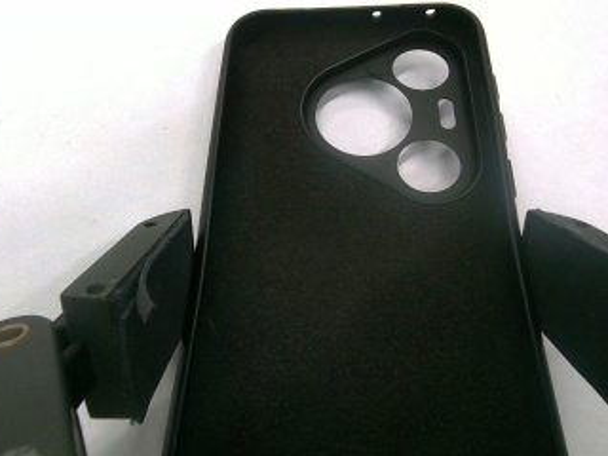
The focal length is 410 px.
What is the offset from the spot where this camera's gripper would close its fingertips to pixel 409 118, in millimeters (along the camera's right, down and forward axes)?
(17, -37, 4)

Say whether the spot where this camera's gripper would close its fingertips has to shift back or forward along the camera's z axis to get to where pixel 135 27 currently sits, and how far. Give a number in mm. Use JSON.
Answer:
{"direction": "forward", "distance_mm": 31}

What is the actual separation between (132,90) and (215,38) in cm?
3.4

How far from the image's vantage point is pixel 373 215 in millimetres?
96

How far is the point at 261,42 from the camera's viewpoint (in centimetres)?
11.8

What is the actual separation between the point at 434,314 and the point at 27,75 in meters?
0.14

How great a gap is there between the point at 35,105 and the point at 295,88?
0.265 ft

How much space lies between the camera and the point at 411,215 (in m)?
0.10

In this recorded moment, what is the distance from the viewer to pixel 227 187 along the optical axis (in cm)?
9.8

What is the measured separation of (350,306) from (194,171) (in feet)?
0.20

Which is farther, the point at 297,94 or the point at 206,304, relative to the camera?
the point at 297,94

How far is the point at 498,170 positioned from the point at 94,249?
104mm

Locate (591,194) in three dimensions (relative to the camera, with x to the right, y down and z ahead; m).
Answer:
(0.086, -0.010, 0.120)

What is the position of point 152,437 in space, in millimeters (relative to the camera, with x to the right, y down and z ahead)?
(-27, 38, 75)

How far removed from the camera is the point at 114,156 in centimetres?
11.9

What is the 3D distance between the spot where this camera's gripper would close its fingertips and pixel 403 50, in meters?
0.06

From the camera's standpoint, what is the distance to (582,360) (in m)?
0.07

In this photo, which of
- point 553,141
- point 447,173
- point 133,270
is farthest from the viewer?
point 553,141

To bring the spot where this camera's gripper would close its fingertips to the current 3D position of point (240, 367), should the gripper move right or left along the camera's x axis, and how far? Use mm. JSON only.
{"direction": "left", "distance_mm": 25}

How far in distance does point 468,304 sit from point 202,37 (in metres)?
0.12

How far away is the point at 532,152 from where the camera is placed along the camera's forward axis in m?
0.13

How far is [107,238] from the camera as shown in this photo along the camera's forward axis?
4.27 inches

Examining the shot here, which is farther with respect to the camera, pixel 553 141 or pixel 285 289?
pixel 553 141

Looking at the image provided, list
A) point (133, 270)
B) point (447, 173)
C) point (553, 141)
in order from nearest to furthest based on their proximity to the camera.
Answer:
point (133, 270)
point (447, 173)
point (553, 141)

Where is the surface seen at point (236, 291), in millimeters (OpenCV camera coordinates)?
(-14, 13, 86)

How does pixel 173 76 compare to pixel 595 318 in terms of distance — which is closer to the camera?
pixel 595 318

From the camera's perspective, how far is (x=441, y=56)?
11.6 cm
